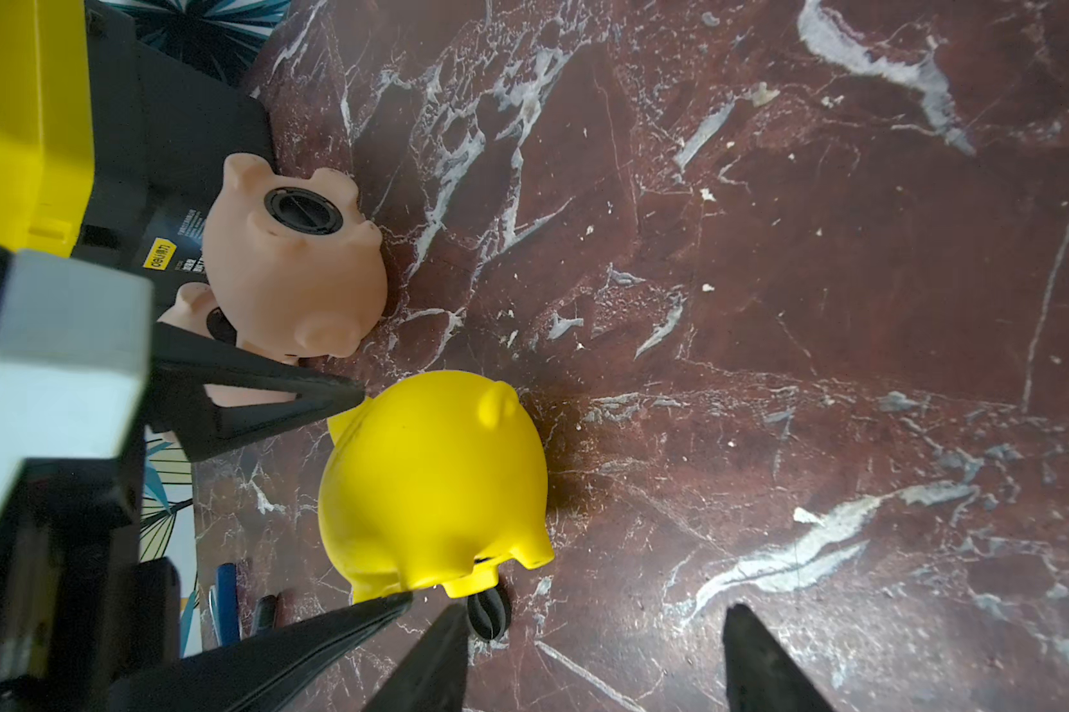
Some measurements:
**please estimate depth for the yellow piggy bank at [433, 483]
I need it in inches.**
~7.0 in

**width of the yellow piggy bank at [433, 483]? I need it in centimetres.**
~9.9 cm

